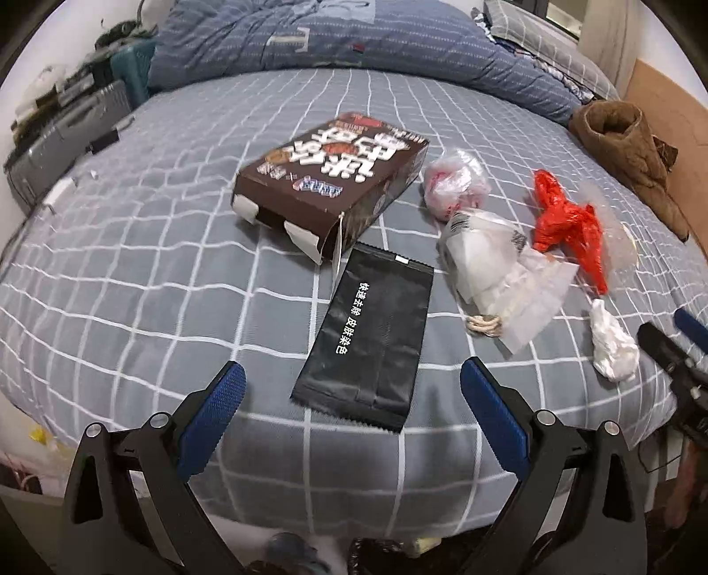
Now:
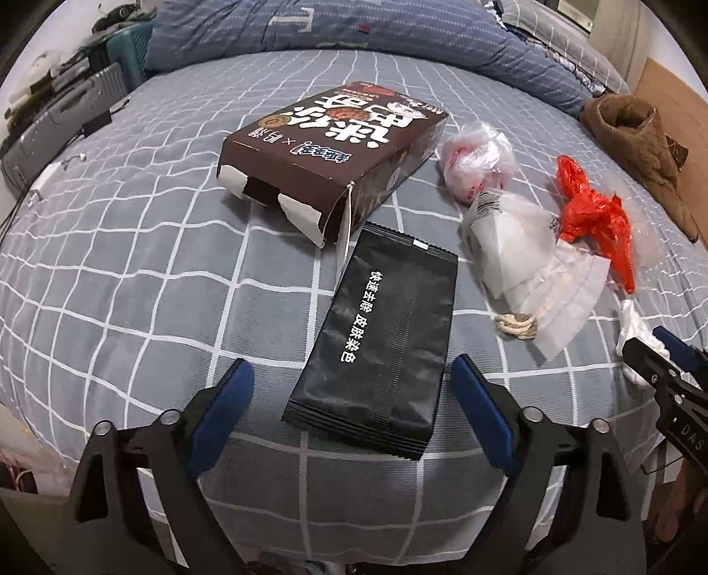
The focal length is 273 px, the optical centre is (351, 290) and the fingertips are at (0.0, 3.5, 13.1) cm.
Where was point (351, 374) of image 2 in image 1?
[344, 363]
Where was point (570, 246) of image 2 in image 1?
[541, 254]
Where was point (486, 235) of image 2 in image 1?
[456, 250]
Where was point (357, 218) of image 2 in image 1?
[348, 239]
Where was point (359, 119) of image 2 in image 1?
[349, 153]
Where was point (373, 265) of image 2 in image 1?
[362, 278]
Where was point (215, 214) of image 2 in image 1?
[230, 236]
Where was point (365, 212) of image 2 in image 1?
[356, 234]
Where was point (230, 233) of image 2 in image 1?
[244, 252]
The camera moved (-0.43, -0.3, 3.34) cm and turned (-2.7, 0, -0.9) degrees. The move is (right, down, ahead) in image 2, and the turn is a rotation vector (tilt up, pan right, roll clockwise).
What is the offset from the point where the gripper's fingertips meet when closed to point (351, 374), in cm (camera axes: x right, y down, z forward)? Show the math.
In image 1: (344, 363)
Lens distortion: small
With the camera's turn undone = (344, 363) rotated by (2.7, 0, 0.9) degrees = (343, 349)
Parallax in y = 349 - 374 = -25 px
Pixels from centre = 349 - 290 = 59 px
Depth = (focal length · move down - pixels from centre · move ahead) / parallax = (273 · (-0.3) - 59 · 3.34) / (-25) = (-81.9 - 197.06) / (-25) = -278.96 / (-25) = 11.2 cm
Right of the camera ≈ 0.0 cm
Down from the camera ≈ 3.6 cm
From the fingertips = (right, down, depth) - fingertips = (0.0, 3.6, 11.2) - (0.0, 3.5, 13.1) = (0.0, 0.1, -1.9) cm
Between the fingers? yes
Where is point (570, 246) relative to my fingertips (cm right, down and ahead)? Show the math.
In image 1: (541, 254)
Lens distortion: too large to triangulate
Depth ≈ 15.8 cm
Right of the camera ≈ 16.9 cm
Down from the camera ≈ -3.4 cm
From the fingertips = (right, down, depth) - fingertips = (16.9, -3.4, 15.8) - (0.0, 3.5, 13.1) = (16.9, -6.9, 2.7) cm
Between the fingers? no
